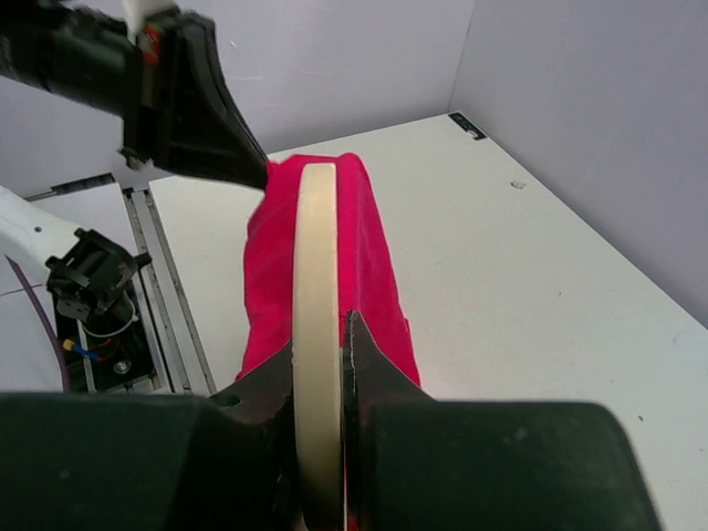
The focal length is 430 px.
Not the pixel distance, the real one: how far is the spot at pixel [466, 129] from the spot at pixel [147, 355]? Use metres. 0.794 metres
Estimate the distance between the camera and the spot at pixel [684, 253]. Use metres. 0.676 metres
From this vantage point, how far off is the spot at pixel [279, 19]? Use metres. 0.716 metres
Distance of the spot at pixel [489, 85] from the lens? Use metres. 0.924 metres
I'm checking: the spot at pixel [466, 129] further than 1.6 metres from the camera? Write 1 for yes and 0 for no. 0
